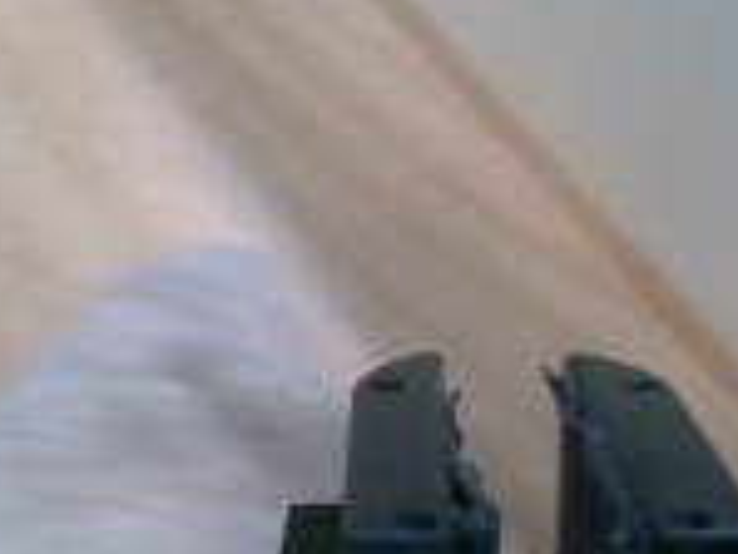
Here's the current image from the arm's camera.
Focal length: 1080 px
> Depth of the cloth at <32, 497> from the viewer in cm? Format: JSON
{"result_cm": 13.3}
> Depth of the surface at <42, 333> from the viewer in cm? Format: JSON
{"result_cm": 14.8}
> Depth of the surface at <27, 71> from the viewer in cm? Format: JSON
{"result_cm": 17.8}
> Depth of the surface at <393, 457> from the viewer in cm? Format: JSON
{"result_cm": 8.1}
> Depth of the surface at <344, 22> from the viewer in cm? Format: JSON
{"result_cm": 18.4}
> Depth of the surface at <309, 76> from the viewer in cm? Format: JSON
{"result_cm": 17.7}
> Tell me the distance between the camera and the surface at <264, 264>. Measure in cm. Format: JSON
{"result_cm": 15.5}
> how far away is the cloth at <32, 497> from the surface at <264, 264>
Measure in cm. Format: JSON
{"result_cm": 4.5}
